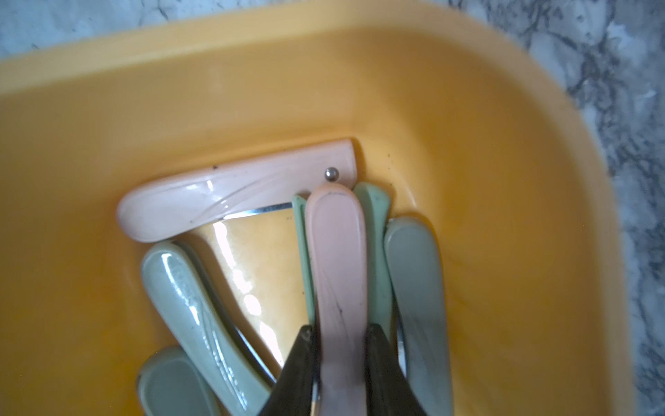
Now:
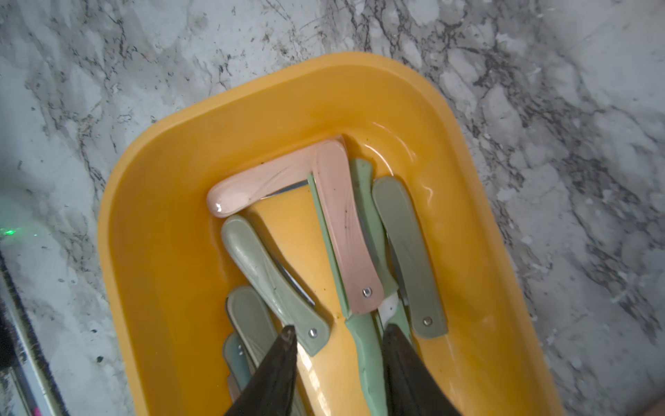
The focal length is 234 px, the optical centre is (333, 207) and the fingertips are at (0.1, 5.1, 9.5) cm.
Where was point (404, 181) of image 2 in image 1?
[434, 232]
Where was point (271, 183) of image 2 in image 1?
[231, 201]
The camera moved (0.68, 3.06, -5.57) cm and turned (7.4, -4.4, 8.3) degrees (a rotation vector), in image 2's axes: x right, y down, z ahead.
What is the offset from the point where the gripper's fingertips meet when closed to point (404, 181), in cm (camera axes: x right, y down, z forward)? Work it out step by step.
In image 1: (434, 232)
Lens distortion: small
With the camera's turn undone = (434, 232) rotated by (-7.4, 4.4, -8.3) degrees = (463, 247)
Parallax in y = 247 - 181 = 66 px
Pixels from centre = 247 - 207 = 40 px
Depth = (focal length * move down - pixels from centre * move ahead) / parallax = (234 * 3.06 - 40 * (-5.57)) / 66 = (716.04 - (-222.8)) / 66 = 938.84 / 66 = 14.2 cm
Right of the camera ~ 4.3 cm
Down from the camera ~ -1.4 cm
From the fingertips = (right, down, depth) - fingertips = (4.3, -1.4, 14.2) - (0.1, 5.1, 9.5) = (4.2, -6.5, 4.7) cm
If I closed now, would that point be between the fingertips? no
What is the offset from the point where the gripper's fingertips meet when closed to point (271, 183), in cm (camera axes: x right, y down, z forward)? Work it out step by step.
In image 1: (231, 201)
Lens distortion: small
With the camera's turn undone = (231, 201) rotated by (-7.4, 4.4, -8.3) degrees = (253, 244)
Parallax in y = 244 - 183 = 61 px
Pixels from centre = 244 - 207 = 37 px
Depth = (focal length * move down - pixels from centre * move ahead) / parallax = (234 * 3.06 - 37 * (-5.57)) / 61 = (716.04 - (-206.09)) / 61 = 922.13 / 61 = 15.1 cm
Right of the camera = (x - centre x) * depth / focal length = (271 - 333) * 15.1 / 234 = -4.0 cm
Down from the camera = (y - centre y) * depth / focal length = (183 - 207) * 15.1 / 234 = -1.5 cm
From the fingertips = (right, down, depth) - fingertips = (-4.0, -1.5, 15.1) - (0.1, 5.1, 9.5) = (-4.1, -6.6, 5.6) cm
If I closed now, would that point be between the fingertips? no
